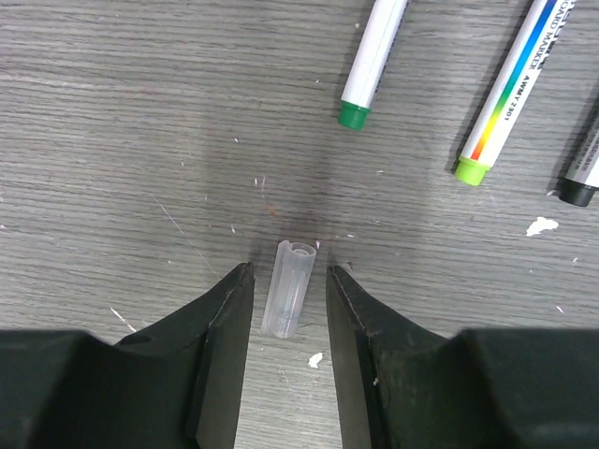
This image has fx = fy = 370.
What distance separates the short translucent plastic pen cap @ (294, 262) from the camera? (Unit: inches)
5.7 in.
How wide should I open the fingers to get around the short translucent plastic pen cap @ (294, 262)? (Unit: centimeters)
1.5 cm or so.
